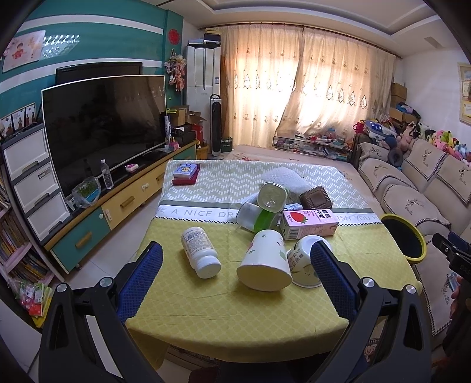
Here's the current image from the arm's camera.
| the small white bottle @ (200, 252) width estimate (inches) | 1.7 |
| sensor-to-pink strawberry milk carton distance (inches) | 13.1 |
